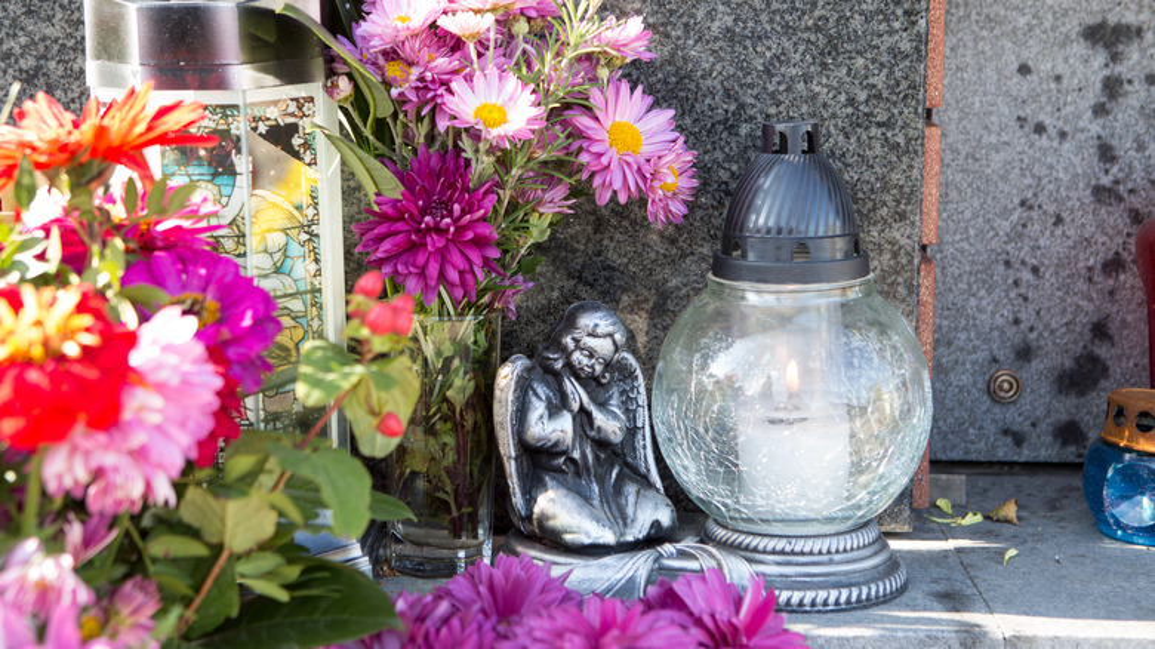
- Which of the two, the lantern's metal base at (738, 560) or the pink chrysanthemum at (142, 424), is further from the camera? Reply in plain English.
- Looking at the lantern's metal base at (738, 560) and the pink chrysanthemum at (142, 424), the one further back is the lantern's metal base.
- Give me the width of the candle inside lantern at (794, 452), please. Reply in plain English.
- The breadth of the candle inside lantern at (794, 452) is about 5.9 centimeters.
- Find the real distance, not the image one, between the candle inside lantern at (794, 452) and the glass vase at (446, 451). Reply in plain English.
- The actual distance between the candle inside lantern at (794, 452) and the glass vase at (446, 451) is close to 18.7 centimeters.
